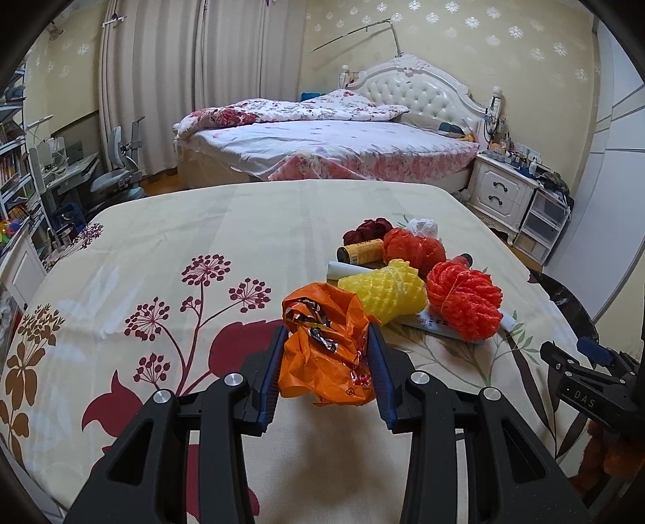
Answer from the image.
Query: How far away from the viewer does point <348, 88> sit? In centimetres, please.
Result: Approximately 234.9 cm.
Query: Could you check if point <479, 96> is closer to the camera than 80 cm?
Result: No.
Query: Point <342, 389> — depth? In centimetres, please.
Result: Approximately 9.4 cm.
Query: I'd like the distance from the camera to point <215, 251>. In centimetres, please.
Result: Approximately 27.0 cm.
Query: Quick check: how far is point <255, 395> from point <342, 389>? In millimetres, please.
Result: Approximately 38 mm.
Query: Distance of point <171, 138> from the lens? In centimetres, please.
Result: Approximately 198.2 cm.
